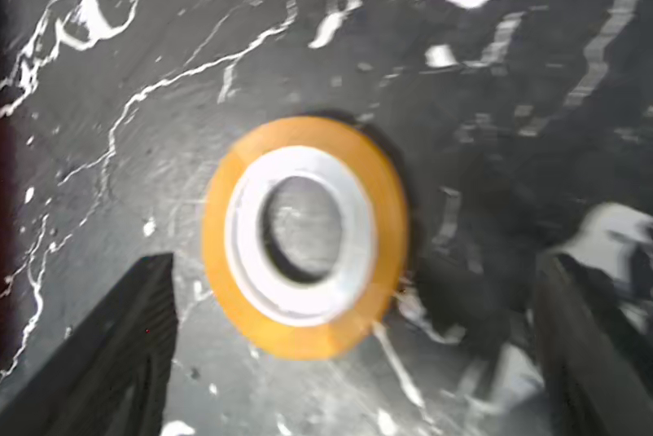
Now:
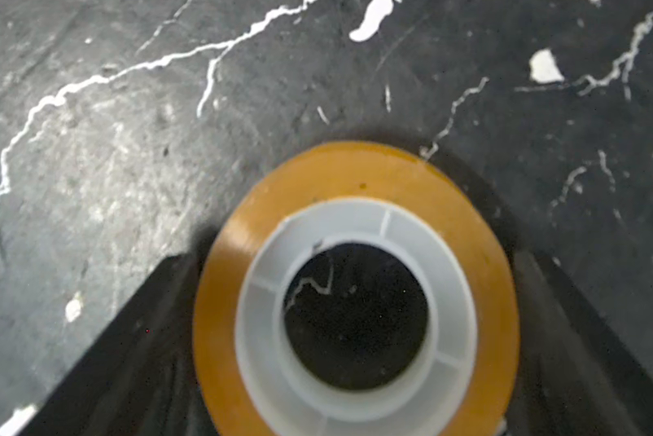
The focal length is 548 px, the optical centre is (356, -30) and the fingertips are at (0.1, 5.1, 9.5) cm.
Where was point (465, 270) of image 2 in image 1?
[367, 193]
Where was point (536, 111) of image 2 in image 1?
[433, 87]
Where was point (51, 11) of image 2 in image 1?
[137, 42]
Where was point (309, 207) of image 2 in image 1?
[267, 154]
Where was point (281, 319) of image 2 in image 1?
[256, 229]
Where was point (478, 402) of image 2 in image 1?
[380, 280]
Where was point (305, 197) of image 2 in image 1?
[266, 148]
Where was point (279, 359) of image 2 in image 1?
[255, 255]
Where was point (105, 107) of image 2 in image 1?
[167, 99]
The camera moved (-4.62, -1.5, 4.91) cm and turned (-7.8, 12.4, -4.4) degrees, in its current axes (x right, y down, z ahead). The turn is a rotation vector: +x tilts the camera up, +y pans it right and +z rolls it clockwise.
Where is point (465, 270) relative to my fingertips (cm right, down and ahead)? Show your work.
Same point in image 1: (367, 193)
Lens distortion: small
Without the rotation = (367, 193) rotated by (7.8, -12.4, 4.4) degrees = (235, 109)
Disparity in x = 235 - 465 = -230 px
Pixels from centre = 235 - 356 = -121 px
Depth = (focal length * move right - pixels from centre * move ahead) / disparity = (548 * (-4.62) - (-121) * 4.91) / (-230) = (-2531.76 - (-594.11)) / (-230) = -1937.65 / (-230) = 8.4 cm
Right of the camera ~ 1.7 cm
Down from the camera ~ 4.3 cm
From the fingertips = (right, down, depth) - fingertips = (1.7, 4.3, 8.4) - (0.1, 5.1, 9.5) = (1.6, -0.8, -1.1) cm
If I closed now, would that point be between the fingertips? maybe
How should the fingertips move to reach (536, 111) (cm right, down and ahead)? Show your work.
Same point in image 1: (433, 87)
Lens distortion: small
Without the rotation = (433, 87) rotated by (7.8, -12.4, 4.4) degrees = (307, 11)
Disparity in x = 307 - 536 = -229 px
Pixels from centre = 307 - 356 = -49 px
Depth = (focal length * move right - pixels from centre * move ahead) / disparity = (548 * (-4.62) - (-49) * 4.91) / (-229) = (-2531.76 - (-240.59)) / (-229) = -2291.17 / (-229) = 10.0 cm
Right of the camera ~ 3.3 cm
Down from the camera ~ 2.4 cm
From the fingertips = (right, down, depth) - fingertips = (3.3, 2.4, 10.0) - (0.1, 5.1, 9.5) = (3.2, -2.7, 0.5) cm
If I closed now, would that point be between the fingertips? no
